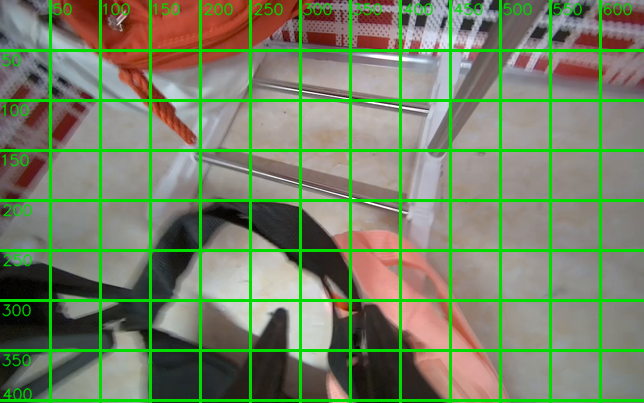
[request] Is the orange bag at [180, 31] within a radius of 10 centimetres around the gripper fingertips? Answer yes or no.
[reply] no
